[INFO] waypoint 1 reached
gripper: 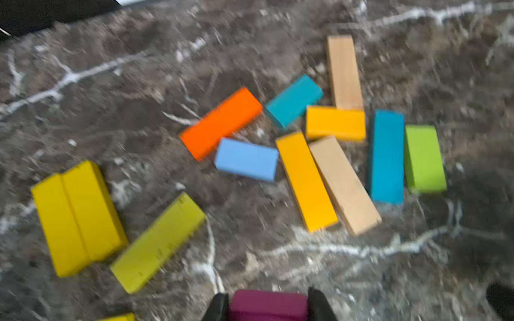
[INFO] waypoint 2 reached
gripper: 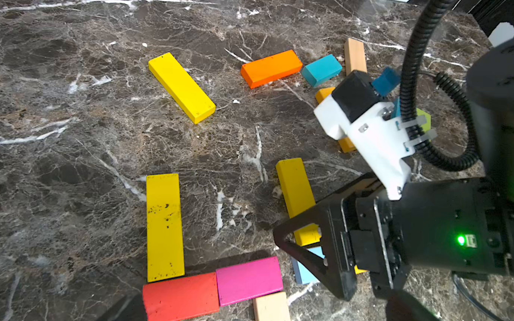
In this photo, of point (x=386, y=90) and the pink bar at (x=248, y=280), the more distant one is the pink bar at (x=248, y=280).
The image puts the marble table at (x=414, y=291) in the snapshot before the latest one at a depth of 22 cm.
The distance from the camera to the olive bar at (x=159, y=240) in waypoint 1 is 23 cm.
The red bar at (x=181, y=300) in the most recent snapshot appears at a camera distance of 21 cm.
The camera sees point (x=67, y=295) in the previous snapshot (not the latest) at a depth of 23 cm.
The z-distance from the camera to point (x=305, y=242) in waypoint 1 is 24 cm.
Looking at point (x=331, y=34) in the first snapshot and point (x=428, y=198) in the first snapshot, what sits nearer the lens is point (x=428, y=198) in the first snapshot.
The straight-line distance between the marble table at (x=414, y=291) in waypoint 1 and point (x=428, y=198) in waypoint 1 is 8 cm.
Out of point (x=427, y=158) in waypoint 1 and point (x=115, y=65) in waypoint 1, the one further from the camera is point (x=115, y=65) in waypoint 1.
